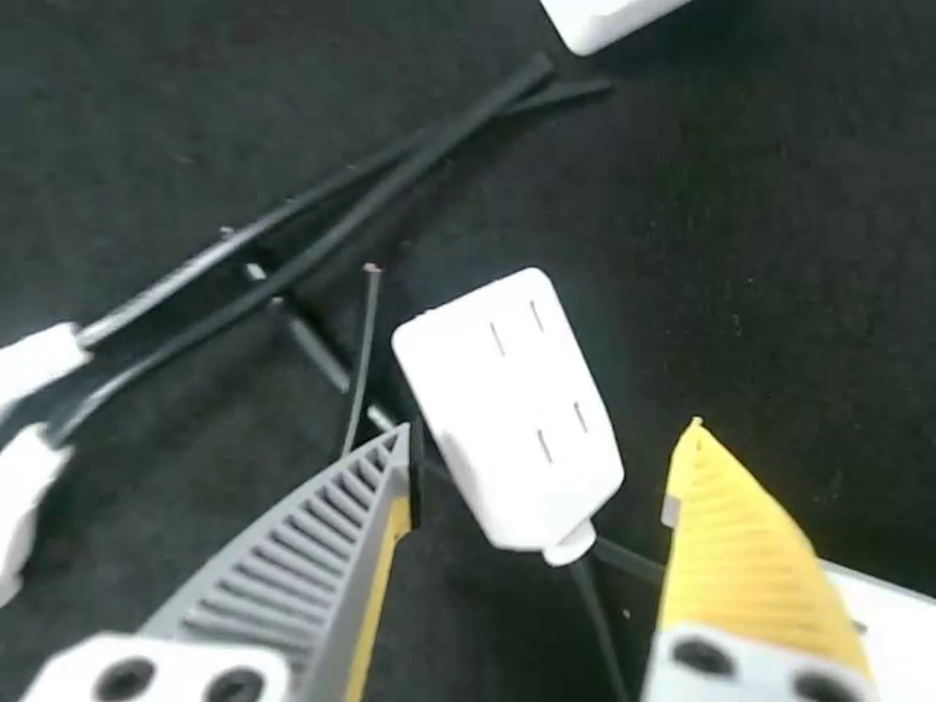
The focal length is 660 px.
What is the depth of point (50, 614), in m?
0.138
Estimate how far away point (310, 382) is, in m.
0.144
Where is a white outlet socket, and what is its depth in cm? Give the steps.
Position in the image: (512, 402)
Opposite edges: (463, 296), (578, 557)
Apparent size = sqrt((578 - 463)**2 + (557 - 296)**2) = 285 px
Physical size ~ 5.8 cm
Depth = focal length * physical size / apparent size = 660 * 5.8 / 285 = 13.4 cm
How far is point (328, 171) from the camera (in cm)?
14.7
